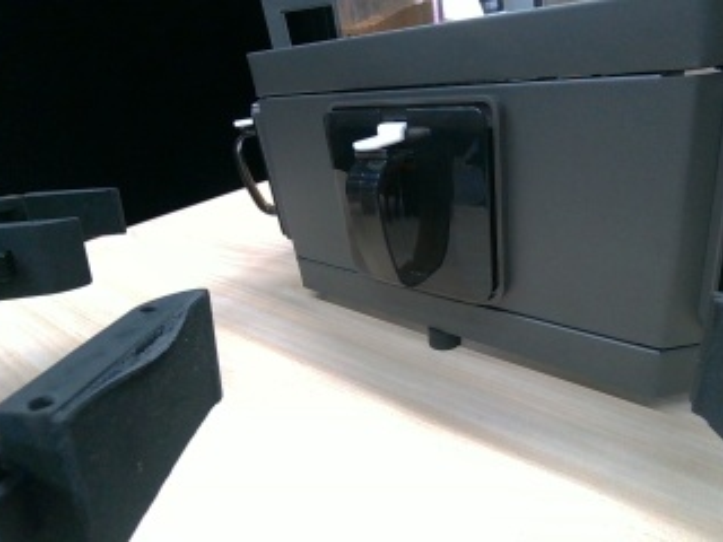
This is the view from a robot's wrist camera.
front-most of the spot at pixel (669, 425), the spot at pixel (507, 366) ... the spot at pixel (669, 425)
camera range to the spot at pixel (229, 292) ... 358 millimeters
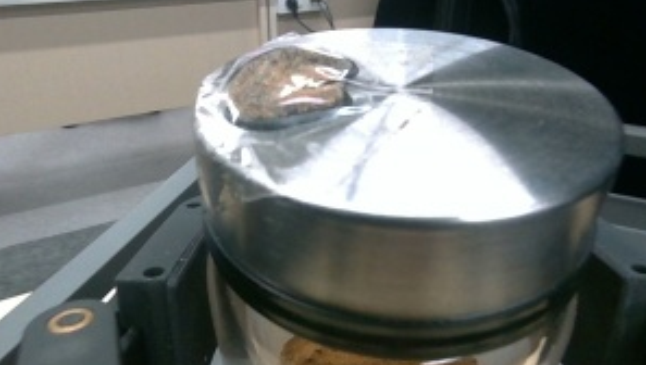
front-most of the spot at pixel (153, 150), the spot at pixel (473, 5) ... the spot at pixel (473, 5)
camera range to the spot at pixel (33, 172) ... 1802 millimeters
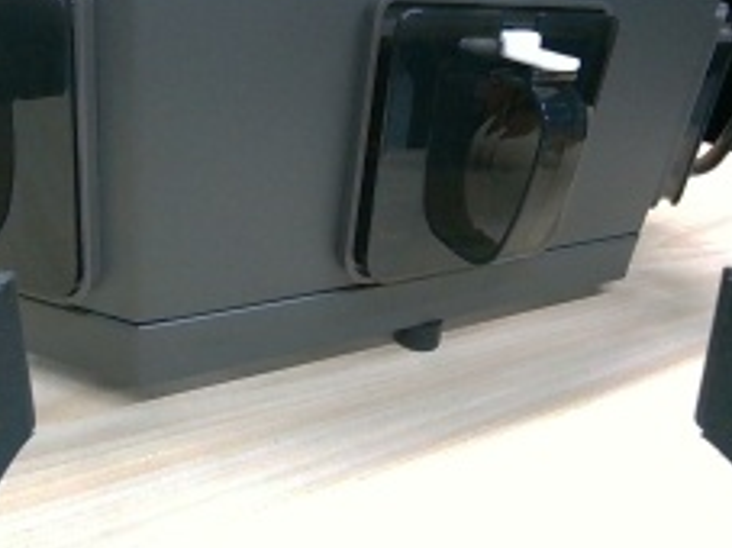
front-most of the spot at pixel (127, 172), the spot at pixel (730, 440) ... the spot at pixel (730, 440)
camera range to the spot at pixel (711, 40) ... 282 millimeters
